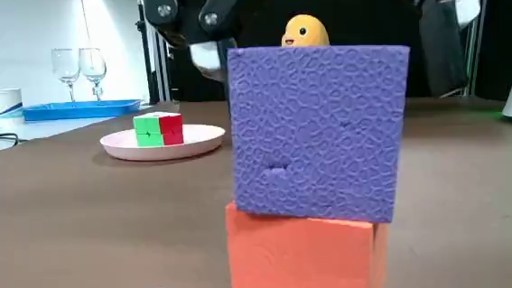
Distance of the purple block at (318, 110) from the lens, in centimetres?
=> Estimated at 11.9 cm.
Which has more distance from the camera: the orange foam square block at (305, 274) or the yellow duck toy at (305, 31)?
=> Looks like the yellow duck toy.
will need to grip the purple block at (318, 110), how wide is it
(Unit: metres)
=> roughly 0.059 m
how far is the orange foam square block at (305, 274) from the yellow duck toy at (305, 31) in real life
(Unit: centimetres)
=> Around 78.1 cm.
